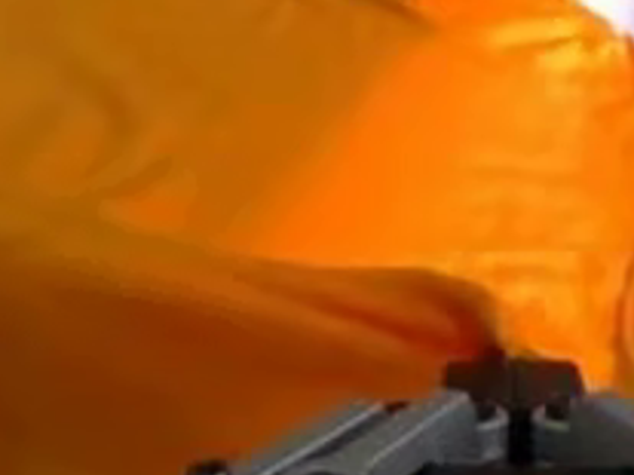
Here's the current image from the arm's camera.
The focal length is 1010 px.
From the look of it, the point at [19, 445] is 0.287 m from the camera.
The fabric at pixel [81, 145] has a depth from the camera of 0.416 m.
From the camera, the point at [482, 111] is more distant than the point at [476, 209] by 0.069 m.
The point at [522, 154] has a depth from the camera of 0.454 m.
In camera coordinates, the point at [418, 148] has a depth of 0.446 m.
The z-distance from the camera to the point at [35, 10] is 0.505 m.
